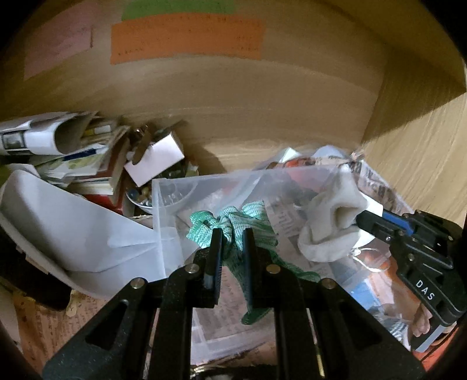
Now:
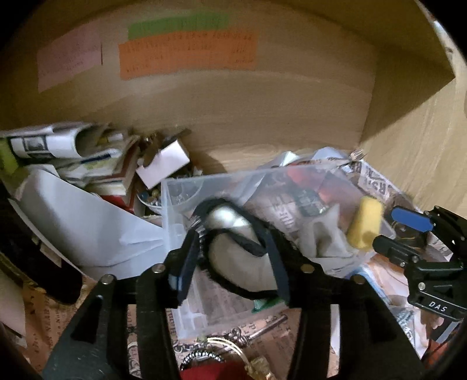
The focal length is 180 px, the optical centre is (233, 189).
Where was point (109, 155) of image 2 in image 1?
[95, 151]
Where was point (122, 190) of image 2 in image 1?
[108, 189]
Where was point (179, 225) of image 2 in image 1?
[171, 228]
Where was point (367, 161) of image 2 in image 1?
[368, 162]
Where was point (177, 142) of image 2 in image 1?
[170, 135]
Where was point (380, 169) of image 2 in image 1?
[380, 172]
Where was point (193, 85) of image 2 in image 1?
[191, 72]
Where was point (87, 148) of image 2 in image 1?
[71, 141]
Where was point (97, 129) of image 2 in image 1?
[84, 119]
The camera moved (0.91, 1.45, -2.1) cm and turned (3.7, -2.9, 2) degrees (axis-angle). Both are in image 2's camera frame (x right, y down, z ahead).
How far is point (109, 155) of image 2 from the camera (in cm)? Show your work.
Match in image 1: (95, 151)
Lens distortion: too large to triangulate
Depth by eye ≈ 16.8 cm
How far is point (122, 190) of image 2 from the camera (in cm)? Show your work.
Match in image 1: (108, 189)
Lens distortion: too large to triangulate
Depth by eye ≈ 19.1 cm
